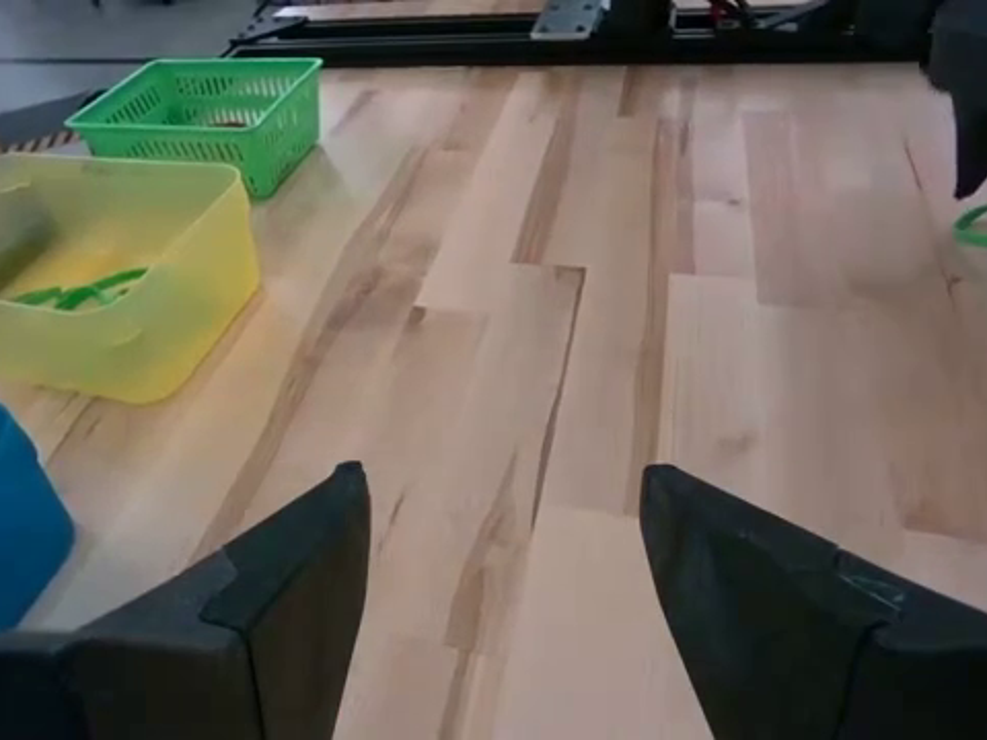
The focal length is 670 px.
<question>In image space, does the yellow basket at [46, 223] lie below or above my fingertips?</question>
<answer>above</answer>
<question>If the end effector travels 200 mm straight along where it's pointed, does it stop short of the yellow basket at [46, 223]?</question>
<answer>yes</answer>
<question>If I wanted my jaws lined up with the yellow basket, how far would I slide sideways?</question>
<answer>left 271 mm</answer>
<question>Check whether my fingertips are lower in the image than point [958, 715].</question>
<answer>no</answer>
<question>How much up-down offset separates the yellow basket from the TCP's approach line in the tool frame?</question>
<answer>up 3 mm</answer>
